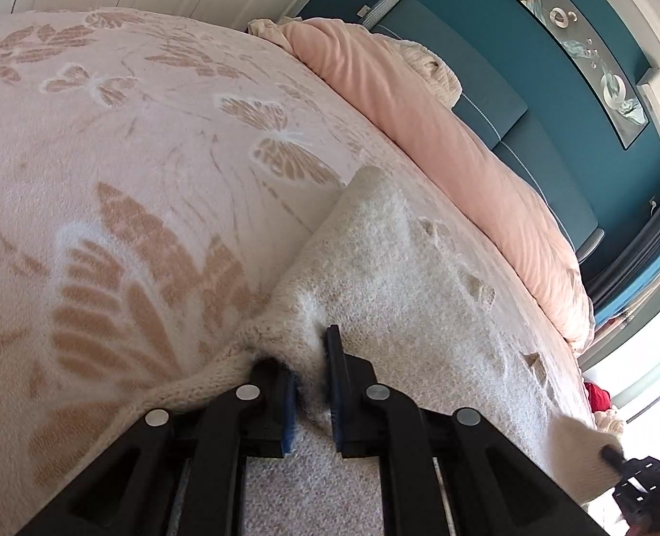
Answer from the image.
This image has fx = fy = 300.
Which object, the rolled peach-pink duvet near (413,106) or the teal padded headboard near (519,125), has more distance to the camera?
I'd go with the teal padded headboard.
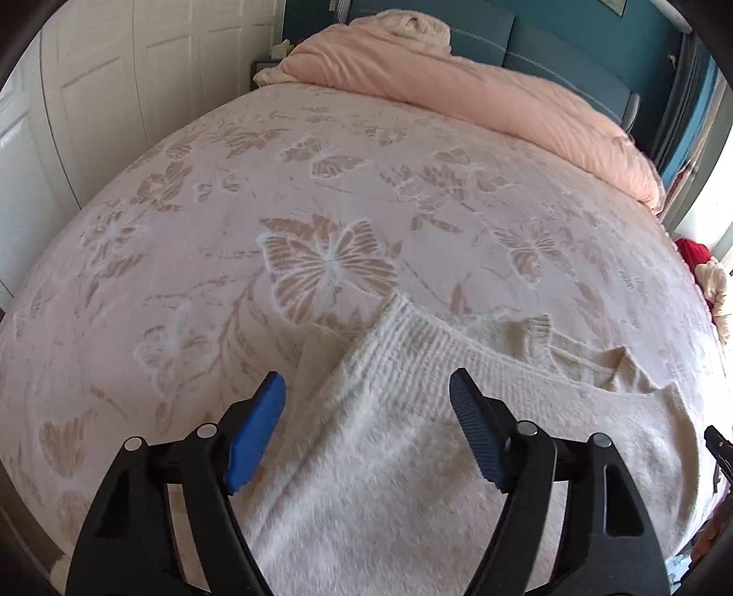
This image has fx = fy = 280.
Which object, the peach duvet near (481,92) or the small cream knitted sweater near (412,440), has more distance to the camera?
I'd go with the peach duvet.
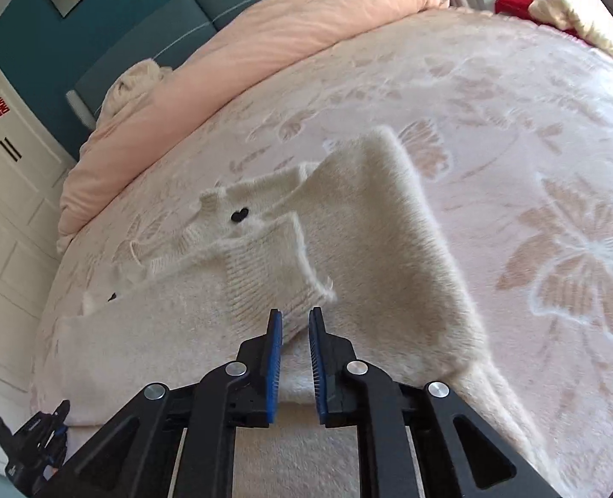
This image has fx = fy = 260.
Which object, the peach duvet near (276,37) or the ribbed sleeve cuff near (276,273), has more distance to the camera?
I'd go with the peach duvet.
